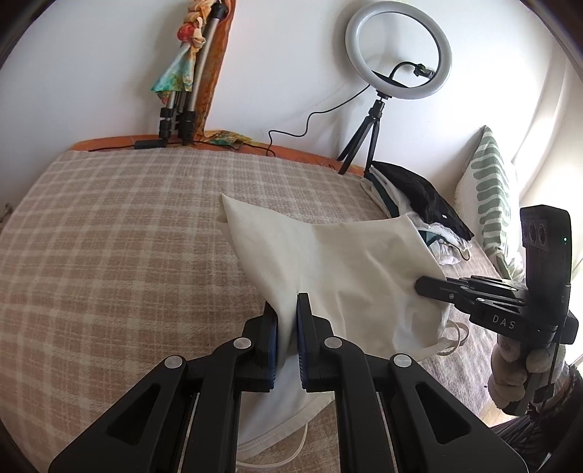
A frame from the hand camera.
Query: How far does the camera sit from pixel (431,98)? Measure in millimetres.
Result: Around 461 mm.
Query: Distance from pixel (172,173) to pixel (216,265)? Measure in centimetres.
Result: Close to 19.2 cm.
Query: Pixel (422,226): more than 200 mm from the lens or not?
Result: Yep.
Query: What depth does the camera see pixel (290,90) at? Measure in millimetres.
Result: The depth is 413 mm.
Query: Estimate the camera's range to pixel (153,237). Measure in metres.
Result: Somewhere near 0.219 m.
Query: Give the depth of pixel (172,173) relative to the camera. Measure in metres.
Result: Its depth is about 0.310 m.
